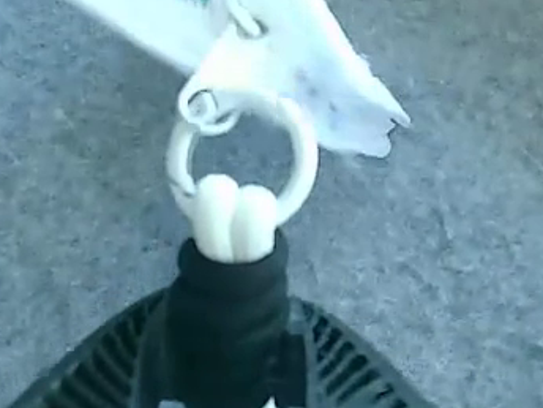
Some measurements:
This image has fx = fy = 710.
Between the spot at (112, 222) and the spot at (43, 0), how far is it? In cm, please. Digits only.
Answer: 13.6
does the spot at (112, 222) sit further than 40 centimetres away from the lens
Return a boolean.
Answer: false
Which of the spot at (341, 397) and the spot at (359, 290) is the camera farther from?
Answer: spot at (359, 290)
The spot at (131, 81) farther than the spot at (141, 359) by? In cm, please. Digits only.
Answer: 20.1
Which is nearer to the camera, would you say: the spot at (505, 209) or the spot at (43, 0)?
Answer: spot at (505, 209)
Distance from the spot at (359, 290) to the spot at (131, 81)? In cm, please. Digits only.
Answer: 13.6
